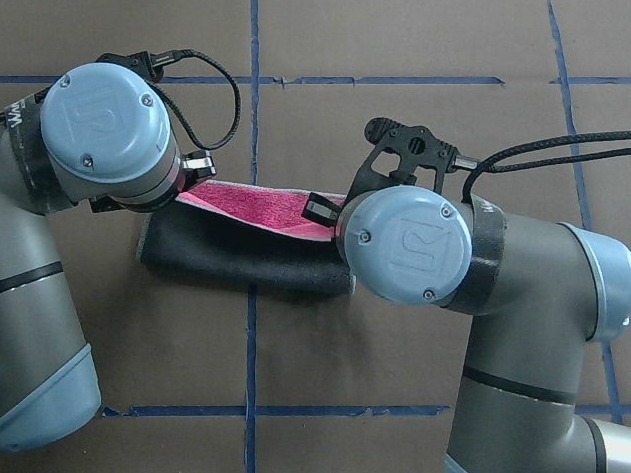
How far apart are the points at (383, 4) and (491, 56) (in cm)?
15.7
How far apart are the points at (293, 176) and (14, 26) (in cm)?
42.2
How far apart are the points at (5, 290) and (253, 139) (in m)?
0.457
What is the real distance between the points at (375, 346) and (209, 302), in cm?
19.3
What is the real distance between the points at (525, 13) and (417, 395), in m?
0.518
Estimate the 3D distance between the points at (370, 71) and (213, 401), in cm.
44.5
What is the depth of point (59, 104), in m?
0.440
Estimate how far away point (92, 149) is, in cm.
43.6
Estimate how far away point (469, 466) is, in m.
0.458
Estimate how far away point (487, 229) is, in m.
0.470
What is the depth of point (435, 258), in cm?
44.3
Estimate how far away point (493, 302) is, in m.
0.470
